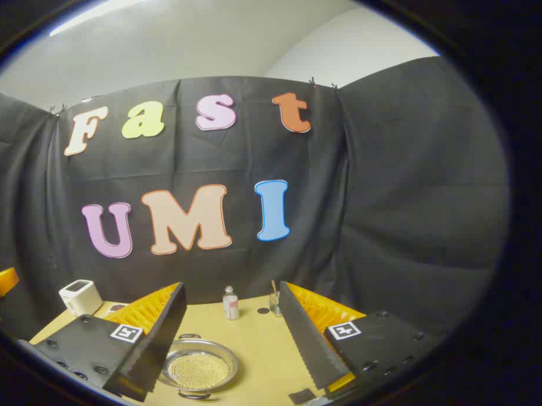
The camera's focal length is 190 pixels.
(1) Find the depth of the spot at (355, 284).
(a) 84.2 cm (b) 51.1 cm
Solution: (a) 84.2 cm
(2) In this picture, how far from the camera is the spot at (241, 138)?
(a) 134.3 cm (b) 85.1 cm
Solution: (b) 85.1 cm
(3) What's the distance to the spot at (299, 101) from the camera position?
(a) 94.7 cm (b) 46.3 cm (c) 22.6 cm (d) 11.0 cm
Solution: (a) 94.7 cm
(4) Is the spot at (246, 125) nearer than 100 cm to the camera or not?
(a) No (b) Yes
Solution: (b) Yes
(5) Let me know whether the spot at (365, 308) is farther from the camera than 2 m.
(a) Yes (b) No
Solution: (b) No
